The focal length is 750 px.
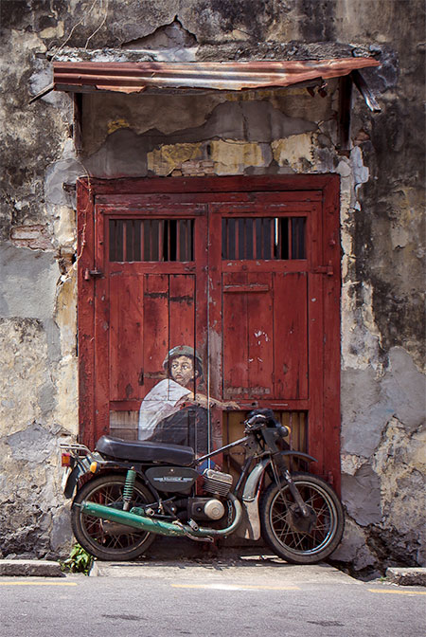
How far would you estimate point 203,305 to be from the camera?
20.1ft

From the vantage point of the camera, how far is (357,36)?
6.24 meters

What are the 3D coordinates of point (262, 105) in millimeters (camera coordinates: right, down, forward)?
(410, -1754, 6199)

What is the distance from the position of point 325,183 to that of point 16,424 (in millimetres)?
3199

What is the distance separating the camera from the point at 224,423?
6152 mm

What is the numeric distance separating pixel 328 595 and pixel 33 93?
4.51 meters

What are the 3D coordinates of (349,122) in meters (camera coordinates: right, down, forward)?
(1.12, -1.60, 6.15)

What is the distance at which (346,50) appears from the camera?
6.20 m

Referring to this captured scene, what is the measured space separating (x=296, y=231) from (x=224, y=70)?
4.60ft

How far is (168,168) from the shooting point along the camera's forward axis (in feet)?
20.3

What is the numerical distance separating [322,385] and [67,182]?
8.76 ft

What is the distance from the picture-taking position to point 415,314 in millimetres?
6152

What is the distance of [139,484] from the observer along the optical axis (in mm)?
5770

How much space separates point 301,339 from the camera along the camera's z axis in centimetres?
613

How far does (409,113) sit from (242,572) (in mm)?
3910

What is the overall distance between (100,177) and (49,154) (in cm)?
48

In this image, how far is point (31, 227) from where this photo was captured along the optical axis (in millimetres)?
6207

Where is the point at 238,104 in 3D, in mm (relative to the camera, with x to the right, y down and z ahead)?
(207, -1759, 6191)
